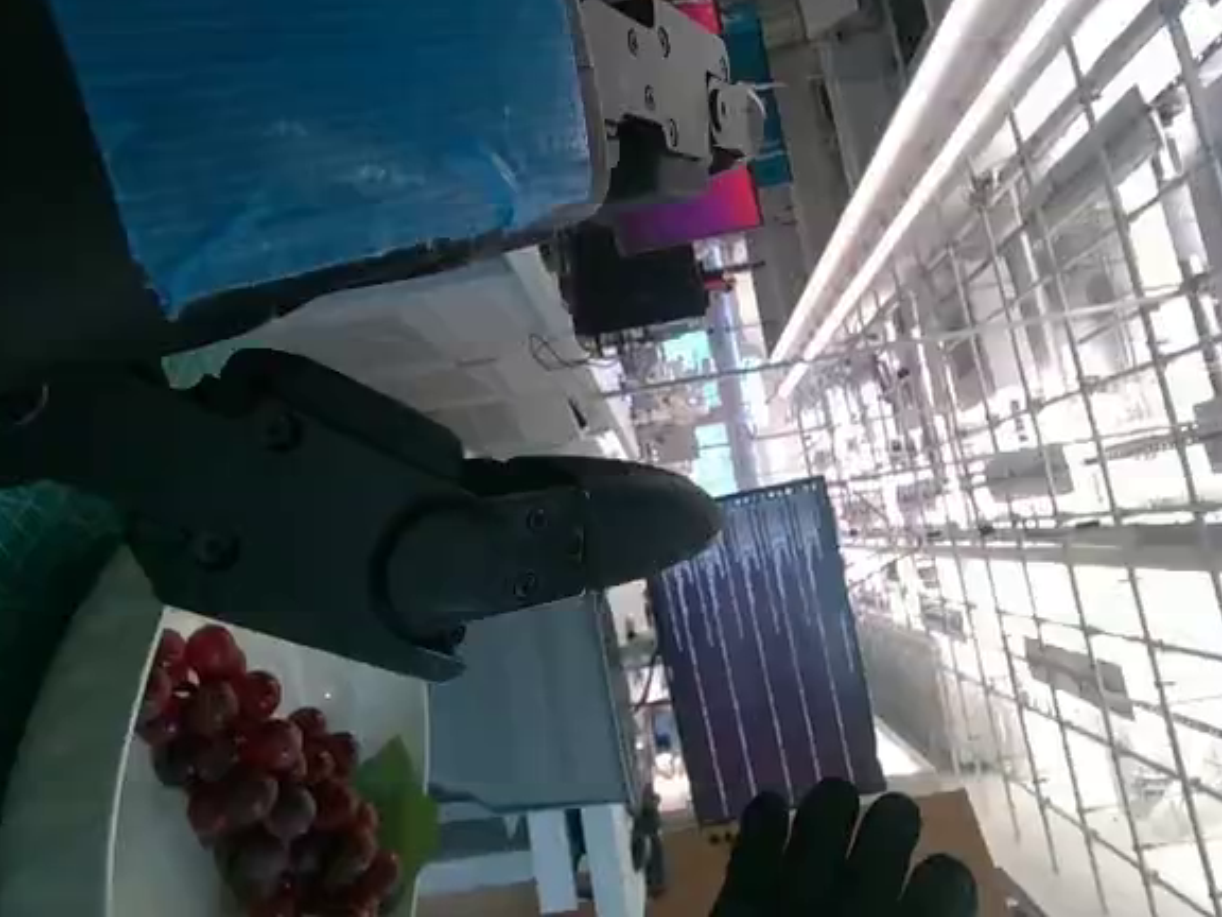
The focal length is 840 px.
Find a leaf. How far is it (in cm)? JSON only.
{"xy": [387, 780], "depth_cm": 41.9}
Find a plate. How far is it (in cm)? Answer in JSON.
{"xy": [94, 841], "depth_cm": 21.3}
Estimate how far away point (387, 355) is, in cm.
220.5
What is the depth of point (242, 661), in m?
0.330
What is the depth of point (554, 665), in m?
1.233
